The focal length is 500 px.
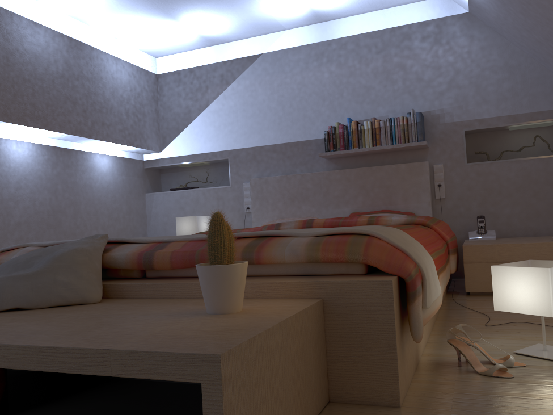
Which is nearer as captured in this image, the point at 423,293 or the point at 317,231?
the point at 423,293

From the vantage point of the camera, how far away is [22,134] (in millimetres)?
3961

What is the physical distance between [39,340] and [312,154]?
3.76m

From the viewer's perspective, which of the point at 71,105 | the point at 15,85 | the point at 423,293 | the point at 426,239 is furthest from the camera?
the point at 71,105

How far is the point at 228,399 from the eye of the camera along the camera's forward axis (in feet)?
3.01

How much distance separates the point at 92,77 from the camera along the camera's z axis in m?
4.42

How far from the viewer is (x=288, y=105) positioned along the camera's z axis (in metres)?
4.79

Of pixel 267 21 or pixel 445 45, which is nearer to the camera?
pixel 445 45

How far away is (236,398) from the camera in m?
0.95

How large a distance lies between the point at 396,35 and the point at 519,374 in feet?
11.4

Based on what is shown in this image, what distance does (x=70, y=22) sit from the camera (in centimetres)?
422

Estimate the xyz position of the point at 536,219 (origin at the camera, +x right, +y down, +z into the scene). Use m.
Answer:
(2.06, 0.09, 4.00)

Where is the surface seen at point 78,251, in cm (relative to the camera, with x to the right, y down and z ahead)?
(-70, 15, 177)

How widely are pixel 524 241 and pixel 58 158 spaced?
3692 millimetres

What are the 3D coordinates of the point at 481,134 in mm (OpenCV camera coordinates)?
(1802, -642, 4433)

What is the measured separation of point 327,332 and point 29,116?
3.20 m

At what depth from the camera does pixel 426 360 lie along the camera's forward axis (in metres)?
1.86

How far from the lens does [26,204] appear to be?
3.95 m

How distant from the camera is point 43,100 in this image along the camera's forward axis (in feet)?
12.8

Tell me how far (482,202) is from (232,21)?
268 centimetres

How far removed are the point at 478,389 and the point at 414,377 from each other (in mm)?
216

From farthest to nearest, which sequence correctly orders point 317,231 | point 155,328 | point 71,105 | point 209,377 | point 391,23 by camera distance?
point 391,23
point 71,105
point 317,231
point 155,328
point 209,377

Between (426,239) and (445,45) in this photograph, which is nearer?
(426,239)
